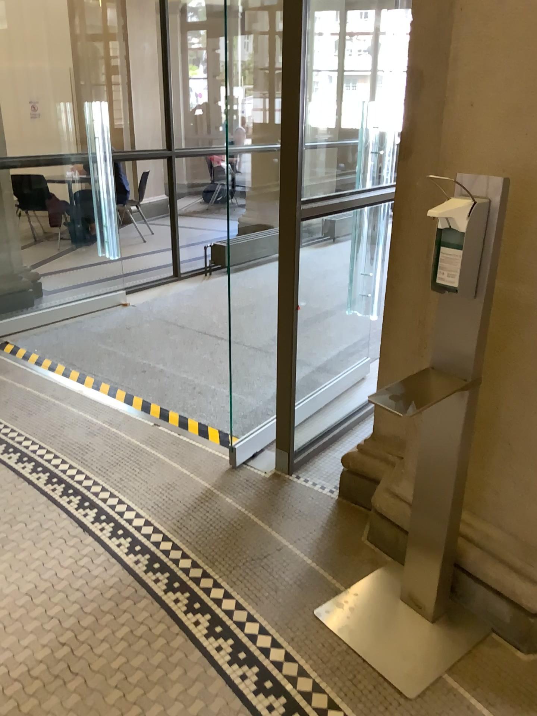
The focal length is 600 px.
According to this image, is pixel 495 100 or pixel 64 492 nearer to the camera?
pixel 495 100

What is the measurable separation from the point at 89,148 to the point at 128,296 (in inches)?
45.9

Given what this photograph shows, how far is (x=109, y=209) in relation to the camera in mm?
4602

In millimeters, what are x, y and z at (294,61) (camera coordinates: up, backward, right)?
(1009, -2043, 82)

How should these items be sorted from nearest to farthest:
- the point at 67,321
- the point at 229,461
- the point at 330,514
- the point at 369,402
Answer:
the point at 330,514 < the point at 229,461 < the point at 369,402 < the point at 67,321

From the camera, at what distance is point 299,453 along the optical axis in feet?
9.15

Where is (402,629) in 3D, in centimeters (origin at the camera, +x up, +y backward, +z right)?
(-85, -184, 41)

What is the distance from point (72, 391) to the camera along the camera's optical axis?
3.40 metres

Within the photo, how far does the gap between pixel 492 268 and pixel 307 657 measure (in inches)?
48.0

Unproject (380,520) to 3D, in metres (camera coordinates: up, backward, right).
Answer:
(-0.63, -2.28, 0.42)

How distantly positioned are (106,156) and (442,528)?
150 inches

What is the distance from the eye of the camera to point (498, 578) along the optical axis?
1836 mm

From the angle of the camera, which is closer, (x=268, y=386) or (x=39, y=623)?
(x=39, y=623)

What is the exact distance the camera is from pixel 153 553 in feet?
7.08

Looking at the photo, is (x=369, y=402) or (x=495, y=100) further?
(x=369, y=402)

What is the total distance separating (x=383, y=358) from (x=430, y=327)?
0.42 metres

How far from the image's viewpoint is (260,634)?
183cm

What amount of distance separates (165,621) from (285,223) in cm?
143

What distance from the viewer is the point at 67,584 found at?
6.60ft

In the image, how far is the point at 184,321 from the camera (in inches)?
176

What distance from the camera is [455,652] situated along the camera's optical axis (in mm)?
1775

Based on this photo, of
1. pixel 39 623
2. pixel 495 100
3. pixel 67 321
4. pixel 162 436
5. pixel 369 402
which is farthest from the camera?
pixel 67 321

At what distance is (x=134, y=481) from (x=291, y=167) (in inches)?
57.4
